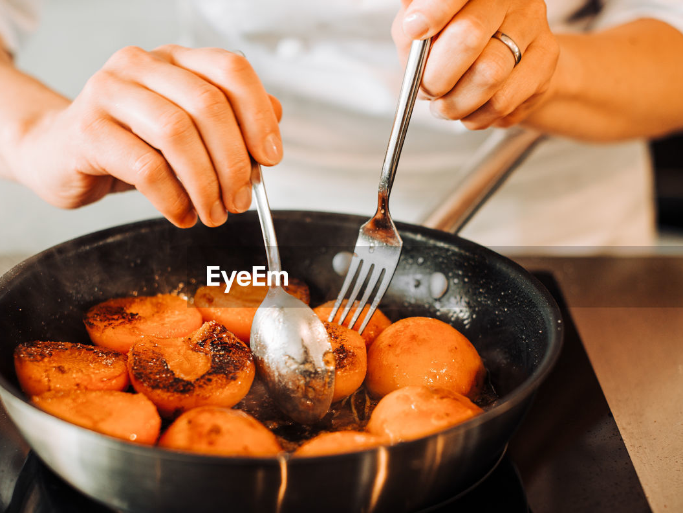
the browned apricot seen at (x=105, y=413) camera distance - 354 millimetres.
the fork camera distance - 439 millimetres.
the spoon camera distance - 409 millimetres.
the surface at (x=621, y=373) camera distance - 471 millimetres.
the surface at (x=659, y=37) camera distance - 586 millimetres.
